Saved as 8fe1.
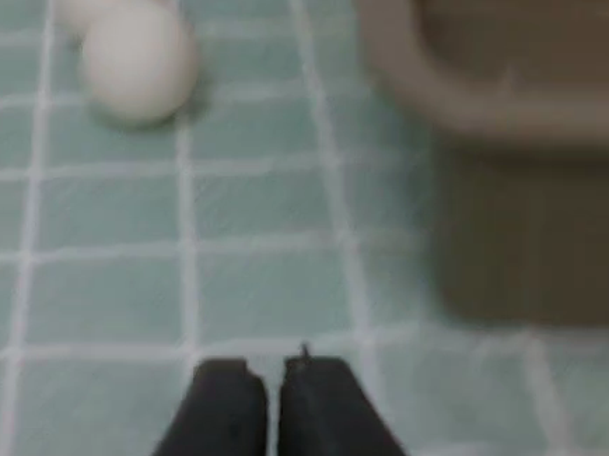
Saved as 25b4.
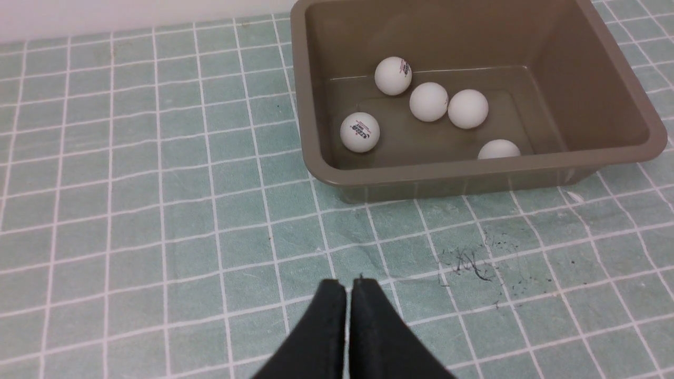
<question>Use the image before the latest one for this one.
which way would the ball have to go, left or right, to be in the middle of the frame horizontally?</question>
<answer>right</answer>
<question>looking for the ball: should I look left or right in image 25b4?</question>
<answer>right</answer>
